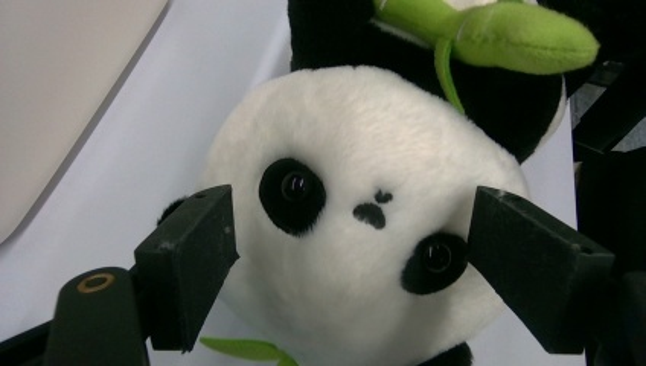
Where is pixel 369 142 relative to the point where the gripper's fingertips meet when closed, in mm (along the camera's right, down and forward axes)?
(6, -21, 1)

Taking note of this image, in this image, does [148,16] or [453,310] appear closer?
[453,310]

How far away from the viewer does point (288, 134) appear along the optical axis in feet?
0.354

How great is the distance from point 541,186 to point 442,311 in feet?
0.560

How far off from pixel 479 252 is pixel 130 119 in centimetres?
22.5

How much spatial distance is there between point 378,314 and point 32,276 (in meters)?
0.192

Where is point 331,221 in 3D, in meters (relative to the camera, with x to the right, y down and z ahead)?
(0.003, 0.013, 0.107)

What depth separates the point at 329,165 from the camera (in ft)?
0.347

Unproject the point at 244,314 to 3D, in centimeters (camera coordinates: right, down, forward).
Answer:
(-3.0, 5.0, 12.5)

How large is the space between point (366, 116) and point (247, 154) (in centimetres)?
4.4

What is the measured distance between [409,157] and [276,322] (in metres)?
0.073

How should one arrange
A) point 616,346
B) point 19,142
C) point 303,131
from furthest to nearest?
point 19,142, point 303,131, point 616,346

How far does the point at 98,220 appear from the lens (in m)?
0.195

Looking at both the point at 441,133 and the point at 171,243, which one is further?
the point at 441,133

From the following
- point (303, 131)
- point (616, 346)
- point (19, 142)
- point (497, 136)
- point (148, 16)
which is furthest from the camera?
point (148, 16)

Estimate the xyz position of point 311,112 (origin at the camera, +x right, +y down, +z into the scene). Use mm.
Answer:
(-4, -26, 123)

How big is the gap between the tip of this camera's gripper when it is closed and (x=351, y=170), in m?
0.012

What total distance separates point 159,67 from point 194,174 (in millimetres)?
91

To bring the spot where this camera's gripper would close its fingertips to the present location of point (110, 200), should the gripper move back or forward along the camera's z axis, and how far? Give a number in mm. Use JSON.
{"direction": "forward", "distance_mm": 87}

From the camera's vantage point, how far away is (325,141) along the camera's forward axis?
11.7 cm

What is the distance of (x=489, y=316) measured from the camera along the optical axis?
10.0 centimetres

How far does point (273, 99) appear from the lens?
11.7 cm

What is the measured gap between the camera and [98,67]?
205 mm

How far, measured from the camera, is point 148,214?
0.652ft

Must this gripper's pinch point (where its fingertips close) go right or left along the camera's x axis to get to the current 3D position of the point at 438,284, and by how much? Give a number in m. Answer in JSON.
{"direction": "right", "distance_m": 0.024}

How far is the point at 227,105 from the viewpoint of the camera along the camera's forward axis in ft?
0.754
